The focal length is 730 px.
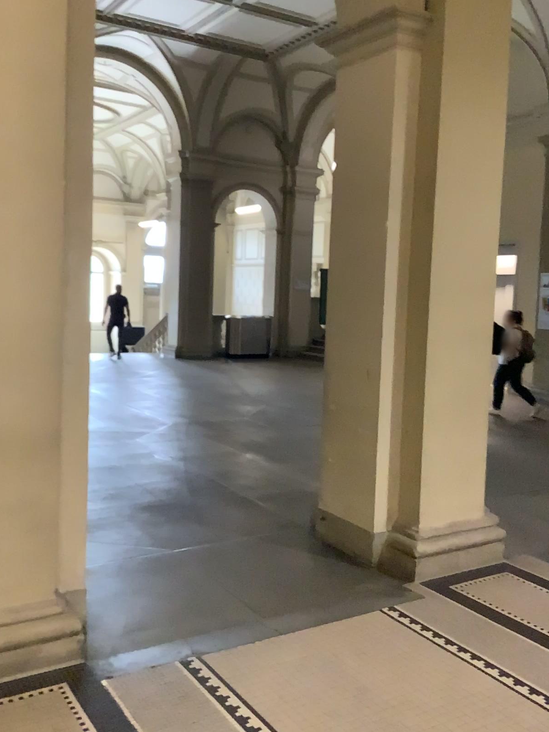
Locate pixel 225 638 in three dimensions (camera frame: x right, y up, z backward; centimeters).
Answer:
(-23, -124, -340)

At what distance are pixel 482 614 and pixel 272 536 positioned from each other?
1.53m

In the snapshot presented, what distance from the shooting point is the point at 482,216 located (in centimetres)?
435

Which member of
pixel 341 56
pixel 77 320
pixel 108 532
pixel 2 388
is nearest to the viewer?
pixel 2 388

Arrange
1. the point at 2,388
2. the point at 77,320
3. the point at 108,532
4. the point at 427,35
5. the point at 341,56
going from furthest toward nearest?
1. the point at 108,532
2. the point at 341,56
3. the point at 427,35
4. the point at 77,320
5. the point at 2,388

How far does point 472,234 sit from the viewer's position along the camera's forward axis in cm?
430

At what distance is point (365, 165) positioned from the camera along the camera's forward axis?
439 cm

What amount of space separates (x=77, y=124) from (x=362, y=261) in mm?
1943

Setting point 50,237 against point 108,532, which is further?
point 108,532

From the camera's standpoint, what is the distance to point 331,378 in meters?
4.75

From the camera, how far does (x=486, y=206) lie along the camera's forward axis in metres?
4.37

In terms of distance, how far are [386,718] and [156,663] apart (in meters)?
0.98

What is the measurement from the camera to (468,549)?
4457 millimetres

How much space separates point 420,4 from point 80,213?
2.32 m

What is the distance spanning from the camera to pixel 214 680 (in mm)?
3023

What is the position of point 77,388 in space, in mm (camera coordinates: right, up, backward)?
(-907, -103, -3382)

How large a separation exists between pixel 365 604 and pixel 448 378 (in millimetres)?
1374

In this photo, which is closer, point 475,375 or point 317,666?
point 317,666

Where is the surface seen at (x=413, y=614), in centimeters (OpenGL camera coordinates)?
(70, -124, -372)

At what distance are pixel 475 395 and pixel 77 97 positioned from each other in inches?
109

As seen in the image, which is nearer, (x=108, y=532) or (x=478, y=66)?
(x=478, y=66)

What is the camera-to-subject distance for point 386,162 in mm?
4222

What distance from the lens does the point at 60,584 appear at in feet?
11.0
